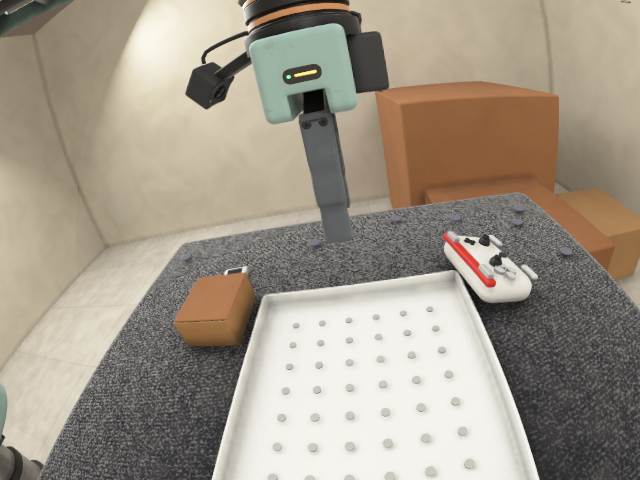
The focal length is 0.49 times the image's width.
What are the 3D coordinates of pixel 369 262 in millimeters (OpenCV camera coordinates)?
(100, 46, 622)

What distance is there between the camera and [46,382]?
1.323 metres

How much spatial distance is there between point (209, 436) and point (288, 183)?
7.788 ft

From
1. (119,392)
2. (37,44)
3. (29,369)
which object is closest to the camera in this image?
(119,392)

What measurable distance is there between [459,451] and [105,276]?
3.091m

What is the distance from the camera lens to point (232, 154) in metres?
2.483

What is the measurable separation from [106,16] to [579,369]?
3.493 meters

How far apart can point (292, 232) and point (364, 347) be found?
43.3cm

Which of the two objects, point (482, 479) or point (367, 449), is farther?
point (367, 449)

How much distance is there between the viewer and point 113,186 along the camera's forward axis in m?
2.679

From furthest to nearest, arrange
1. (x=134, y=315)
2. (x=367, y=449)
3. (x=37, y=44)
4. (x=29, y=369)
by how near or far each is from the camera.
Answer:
(x=37, y=44) → (x=29, y=369) → (x=134, y=315) → (x=367, y=449)

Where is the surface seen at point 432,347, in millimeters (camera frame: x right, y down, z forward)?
(160, 153, 404)

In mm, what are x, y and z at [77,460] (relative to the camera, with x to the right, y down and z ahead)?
(-384, 349, 294)

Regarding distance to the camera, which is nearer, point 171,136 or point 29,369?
point 29,369

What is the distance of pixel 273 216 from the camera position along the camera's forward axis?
274.7 cm

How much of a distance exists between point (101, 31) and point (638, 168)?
14.141ft

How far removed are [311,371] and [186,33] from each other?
262.4cm

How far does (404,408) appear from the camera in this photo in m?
0.333

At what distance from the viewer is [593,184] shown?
170.5 centimetres

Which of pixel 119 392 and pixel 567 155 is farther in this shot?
pixel 567 155

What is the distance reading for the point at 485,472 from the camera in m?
0.232

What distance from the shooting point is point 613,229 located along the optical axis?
3.409ft

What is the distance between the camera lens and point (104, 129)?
93.26 inches
